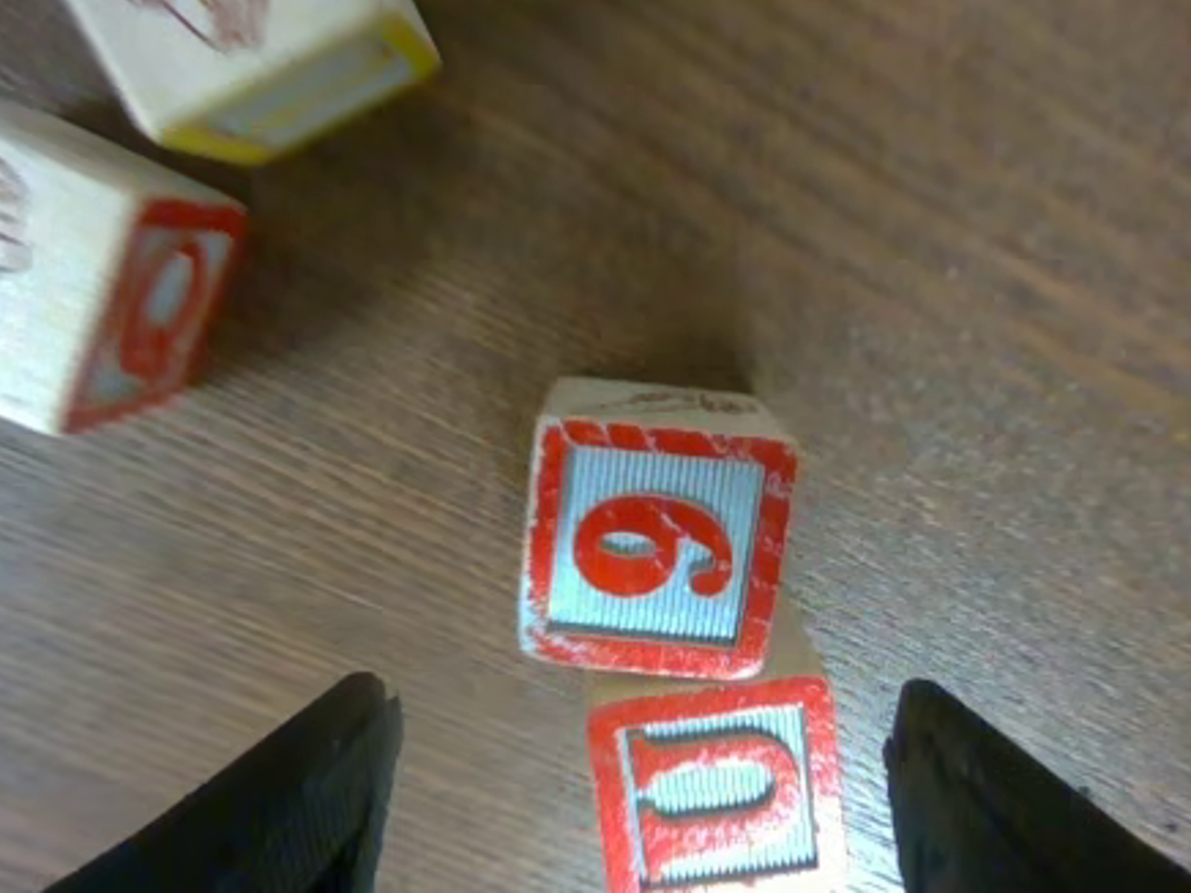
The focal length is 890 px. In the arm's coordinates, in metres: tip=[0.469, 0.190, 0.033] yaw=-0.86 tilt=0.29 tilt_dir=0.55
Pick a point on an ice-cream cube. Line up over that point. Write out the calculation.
Ice-cream cube: at (6, 255)
Spot straight below the gripper: (631, 685)
Gap right in the picture: about -0.067 m
Gap up in the picture: about 0.049 m
Picture right, in the arm's axes = (cos(yaw), sin(yaw)) = (cos(-0.86), sin(-0.86)) = (0.652, -0.758)
Picture up, in the arm's axes = (-sin(yaw), cos(yaw)) = (0.758, 0.652)
Move = gap right * picture right + gap up * picture up = -0.067 * (0.652, -0.758) + 0.049 * (0.758, 0.652) = (-0.007, 0.083) m
Target = tip + move = (0.469, 0.190) + (-0.007, 0.083) = (0.462, 0.273) m
Length of the move = sqrt((-0.007)^2 + 0.083^2) = 0.083 m
Already lined up (within 0.02 m)? 0.083 >= 0.02, so no
